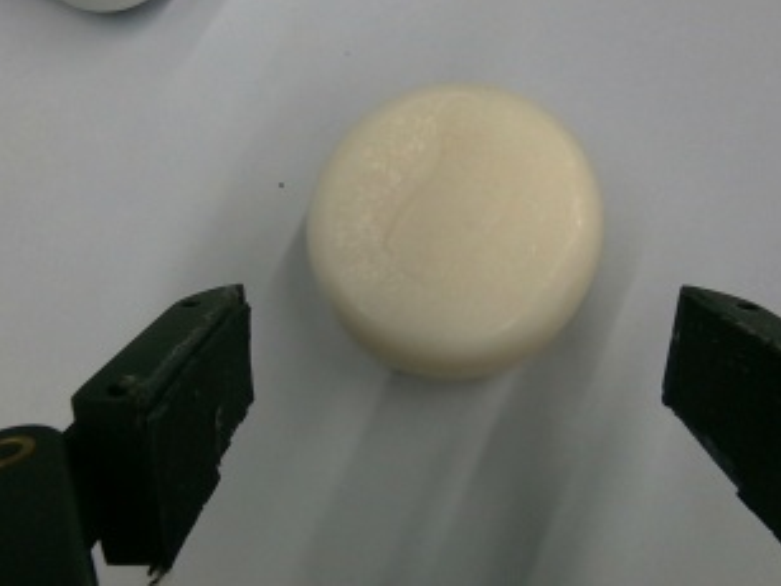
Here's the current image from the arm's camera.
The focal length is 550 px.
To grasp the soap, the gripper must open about 6.2 centimetres.
